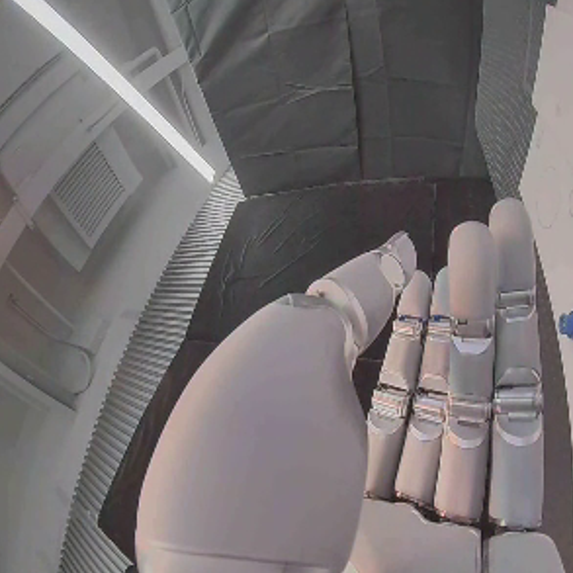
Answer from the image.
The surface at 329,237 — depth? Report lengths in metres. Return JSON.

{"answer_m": 1.145}

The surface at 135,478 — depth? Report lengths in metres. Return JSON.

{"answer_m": 0.914}

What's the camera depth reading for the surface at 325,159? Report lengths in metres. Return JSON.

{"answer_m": 1.290}

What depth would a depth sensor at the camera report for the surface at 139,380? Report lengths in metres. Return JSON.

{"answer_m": 1.207}

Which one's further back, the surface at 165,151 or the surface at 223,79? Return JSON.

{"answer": "surface at 165,151"}

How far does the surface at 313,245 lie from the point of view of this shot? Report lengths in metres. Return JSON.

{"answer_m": 1.158}

